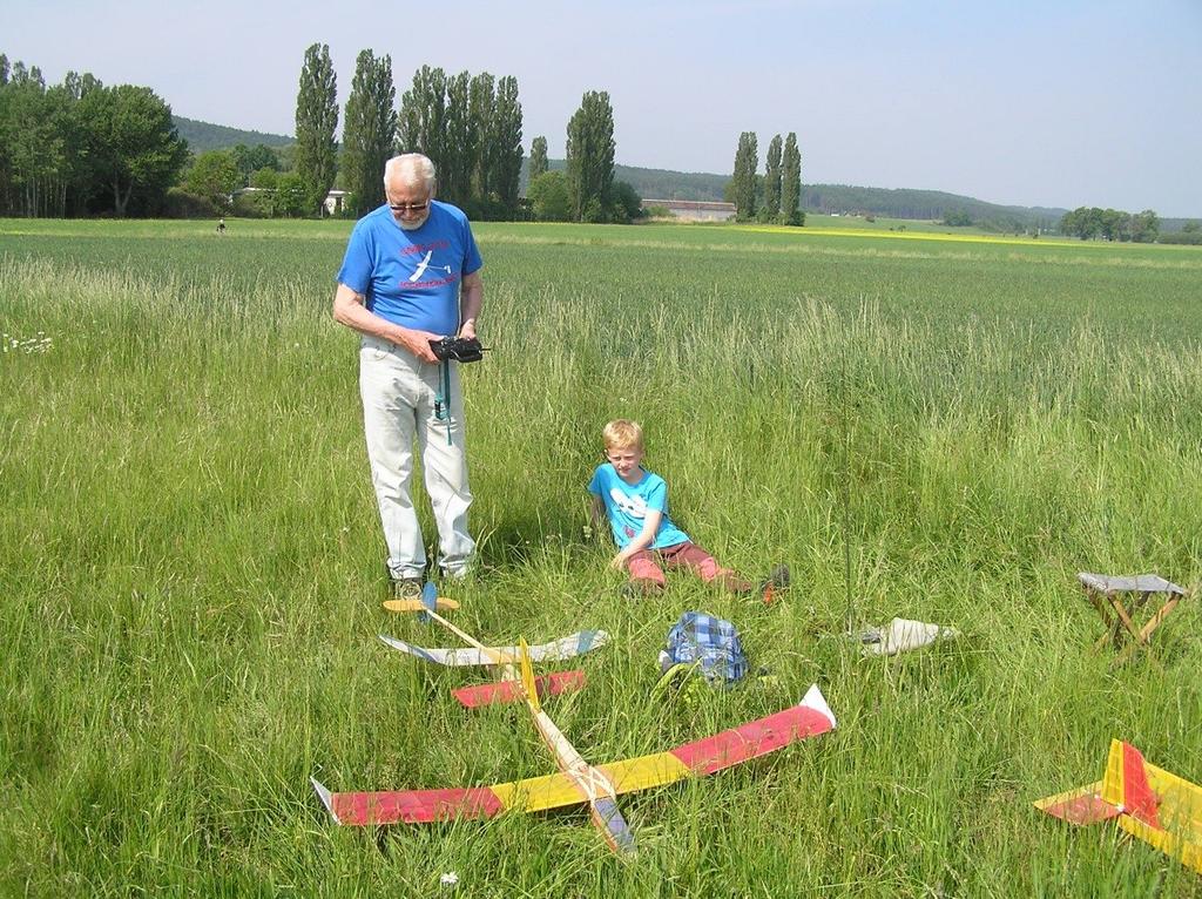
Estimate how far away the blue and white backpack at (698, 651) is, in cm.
337.5
